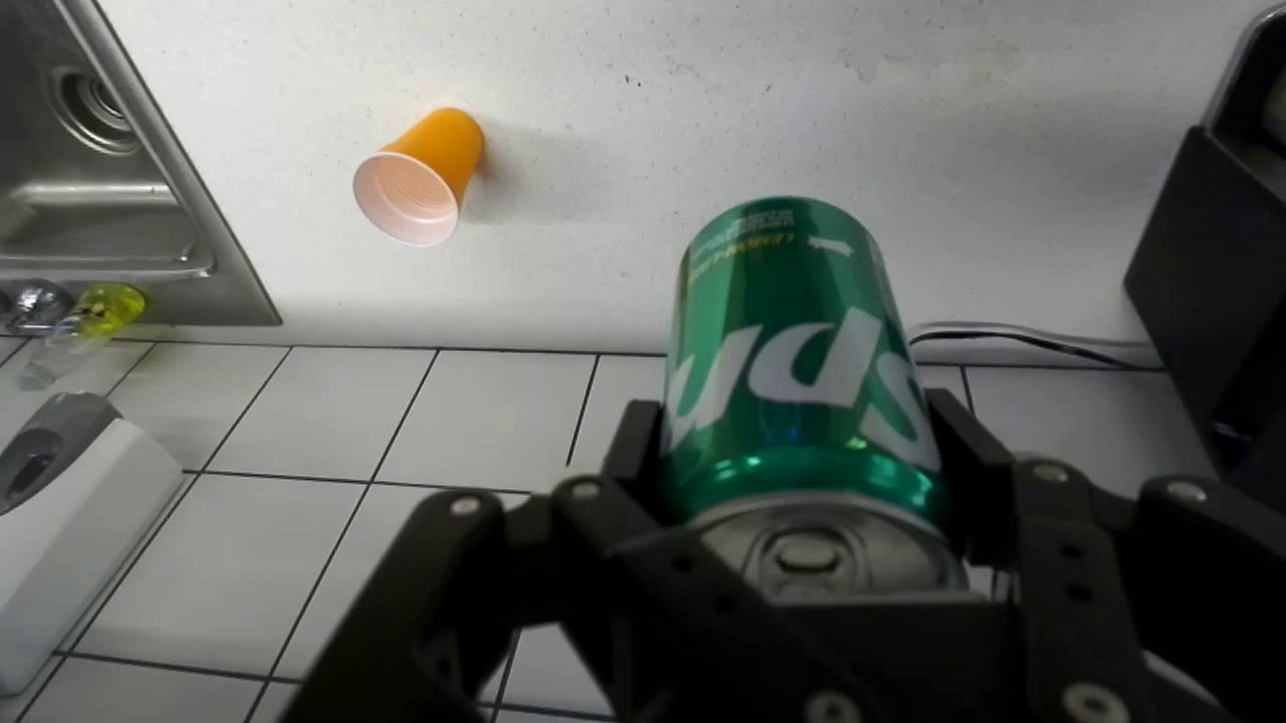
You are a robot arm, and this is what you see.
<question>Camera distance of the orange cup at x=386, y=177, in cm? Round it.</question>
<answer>63 cm</answer>
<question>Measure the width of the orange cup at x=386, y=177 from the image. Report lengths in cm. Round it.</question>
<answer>8 cm</answer>
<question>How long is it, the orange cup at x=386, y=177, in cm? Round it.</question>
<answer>12 cm</answer>
